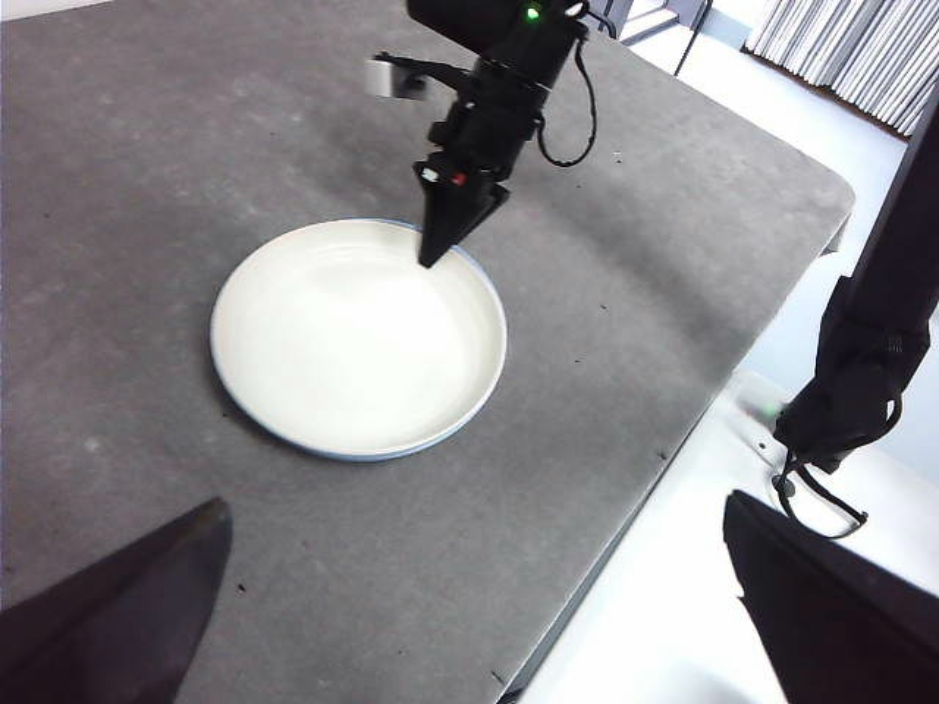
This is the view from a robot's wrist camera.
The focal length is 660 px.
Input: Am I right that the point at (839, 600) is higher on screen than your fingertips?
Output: No.
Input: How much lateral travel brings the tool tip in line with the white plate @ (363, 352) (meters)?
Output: From here, 0.092 meters to the left.
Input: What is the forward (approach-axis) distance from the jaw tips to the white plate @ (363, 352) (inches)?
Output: I'd say 14.9 inches.
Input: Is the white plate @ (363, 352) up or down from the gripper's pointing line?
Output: You'd move down.
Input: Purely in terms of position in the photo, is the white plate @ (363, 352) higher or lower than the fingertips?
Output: The white plate @ (363, 352) is higher in the photo.
